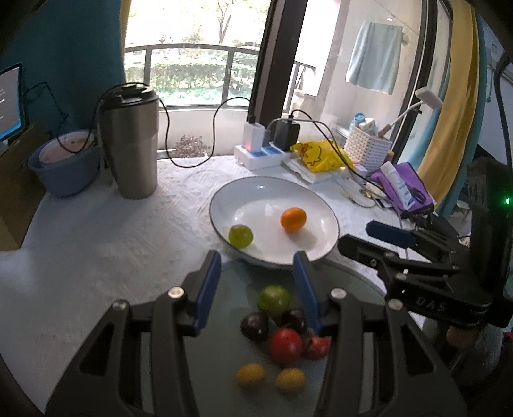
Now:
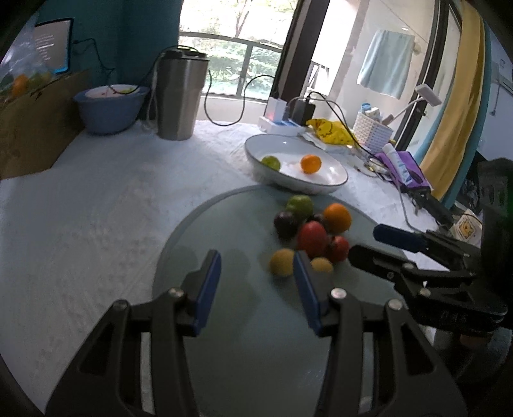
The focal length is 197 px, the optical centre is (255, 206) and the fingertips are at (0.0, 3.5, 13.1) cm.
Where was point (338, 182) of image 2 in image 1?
[327, 245]
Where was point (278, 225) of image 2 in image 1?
[246, 332]
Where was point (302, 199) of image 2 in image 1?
[275, 294]
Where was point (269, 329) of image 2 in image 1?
out of view
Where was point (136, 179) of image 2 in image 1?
[96, 268]
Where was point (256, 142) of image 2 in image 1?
[226, 195]
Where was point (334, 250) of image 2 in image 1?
[312, 355]
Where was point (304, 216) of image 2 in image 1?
[278, 314]
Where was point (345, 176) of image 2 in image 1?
[336, 230]
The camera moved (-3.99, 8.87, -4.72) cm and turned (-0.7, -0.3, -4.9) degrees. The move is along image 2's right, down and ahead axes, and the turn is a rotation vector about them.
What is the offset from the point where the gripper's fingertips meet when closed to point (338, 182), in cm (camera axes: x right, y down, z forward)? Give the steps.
Same point in image 1: (327, 245)
Lens distortion: small
Without the rotation = (327, 245) rotated by (0.7, 0.3, 4.9) degrees = (324, 249)
Shift in y = 249 − 182 = 67 px
Pixels from centre = 249 − 206 = 43 px
Depth = (focal length × move down − pixels from centre × move ahead) ÷ shift = (197 × 8.87 − 43 × (-4.72)) ÷ 67 = (1747.39 − (-202.96)) ÷ 67 = 1950.35 ÷ 67 = 29.1 cm
Right of the camera ≈ 13.2 cm
Down from the camera ≈ -3.8 cm
Offset = (right, down, depth) − fingertips = (13.2, -3.8, 29.1) − (0.0, 3.5, 13.1) = (13.2, -7.3, 16.0) cm
Is that point where the fingertips would close? no
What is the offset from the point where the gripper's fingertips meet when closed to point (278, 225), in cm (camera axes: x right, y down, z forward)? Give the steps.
Same point in image 1: (246, 332)
Lens distortion: too large to triangulate
Depth by eye ≈ 19.4 cm
Right of the camera = (x − centre x) × depth ÷ focal length = (278 − 255) × 19.4 ÷ 197 = 2.3 cm
Down from the camera = (y − centre y) × depth ÷ focal length = (225 − 206) × 19.4 ÷ 197 = 1.9 cm
Offset = (right, down, depth) − fingertips = (2.3, 1.9, 19.4) − (0.0, 3.5, 13.1) = (2.3, -1.6, 6.3) cm
Is that point where the fingertips would close? no
